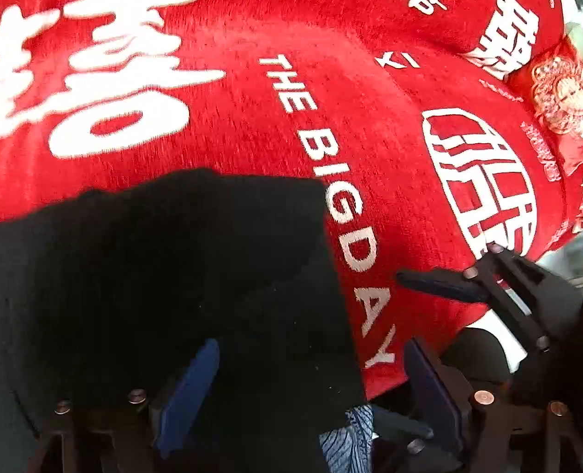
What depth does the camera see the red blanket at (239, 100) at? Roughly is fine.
roughly 0.23 m
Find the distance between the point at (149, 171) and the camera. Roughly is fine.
roughly 0.18 m
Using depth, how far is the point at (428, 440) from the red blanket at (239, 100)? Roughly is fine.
roughly 0.27 m
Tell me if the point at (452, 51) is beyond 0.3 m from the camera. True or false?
true
